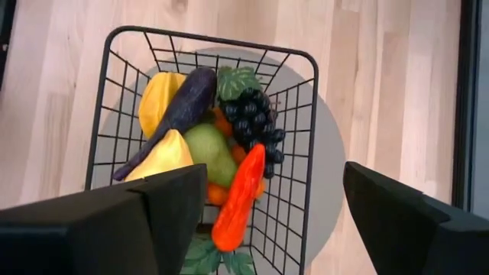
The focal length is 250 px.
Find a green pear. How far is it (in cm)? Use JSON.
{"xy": [206, 140], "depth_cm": 29.5}
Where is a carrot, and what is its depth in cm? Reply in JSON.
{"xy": [230, 225], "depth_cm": 30.5}
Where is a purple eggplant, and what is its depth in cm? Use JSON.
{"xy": [191, 102], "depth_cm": 29.4}
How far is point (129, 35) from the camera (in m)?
0.375
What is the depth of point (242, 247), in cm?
38.2
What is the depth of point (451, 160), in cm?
43.7
